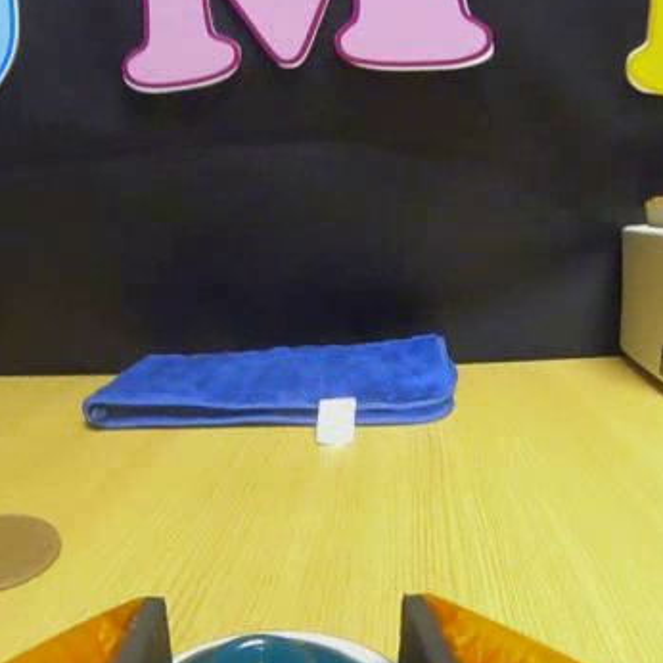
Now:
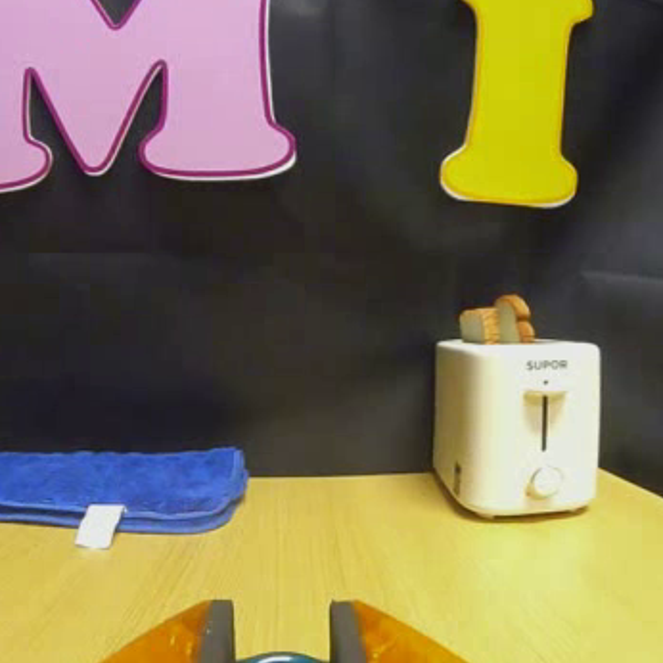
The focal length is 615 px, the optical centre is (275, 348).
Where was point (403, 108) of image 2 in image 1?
[581, 9]
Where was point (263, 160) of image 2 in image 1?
[462, 50]
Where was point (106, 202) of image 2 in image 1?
[298, 96]
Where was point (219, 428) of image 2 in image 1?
[414, 317]
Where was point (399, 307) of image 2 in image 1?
[584, 196]
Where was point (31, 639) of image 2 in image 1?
[337, 536]
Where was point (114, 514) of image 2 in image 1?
[347, 408]
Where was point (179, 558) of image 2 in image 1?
[428, 449]
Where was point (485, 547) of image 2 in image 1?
out of view
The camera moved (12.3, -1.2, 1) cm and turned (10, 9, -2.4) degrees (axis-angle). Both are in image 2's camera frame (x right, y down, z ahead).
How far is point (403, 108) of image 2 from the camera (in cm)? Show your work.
In image 1: (581, 9)
Lens distortion: too large to triangulate
Estimated depth ≈ 60.3 cm
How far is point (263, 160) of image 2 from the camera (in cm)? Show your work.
In image 1: (462, 50)
Lens distortion: too large to triangulate
Estimated depth ≈ 62.3 cm
